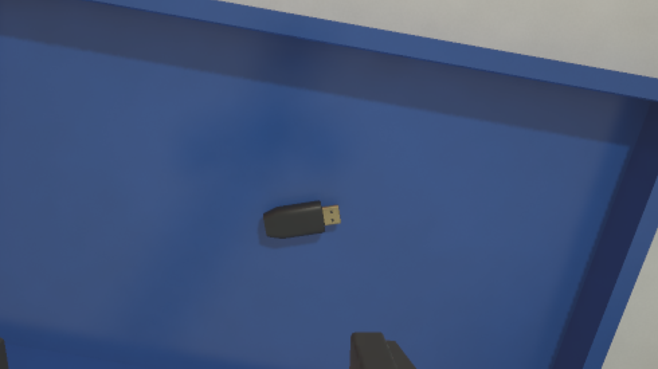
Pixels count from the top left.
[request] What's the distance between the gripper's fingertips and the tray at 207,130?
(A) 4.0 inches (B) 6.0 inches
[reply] A
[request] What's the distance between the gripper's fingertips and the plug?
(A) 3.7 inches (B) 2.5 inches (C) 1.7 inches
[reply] A
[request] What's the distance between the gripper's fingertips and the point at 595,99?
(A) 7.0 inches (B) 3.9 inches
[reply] A
